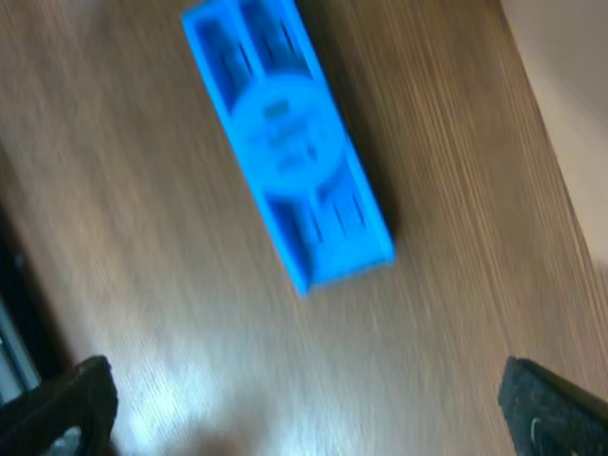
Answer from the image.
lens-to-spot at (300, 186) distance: 19.0 cm
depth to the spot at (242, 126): 18.8 cm
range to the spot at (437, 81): 20.1 cm
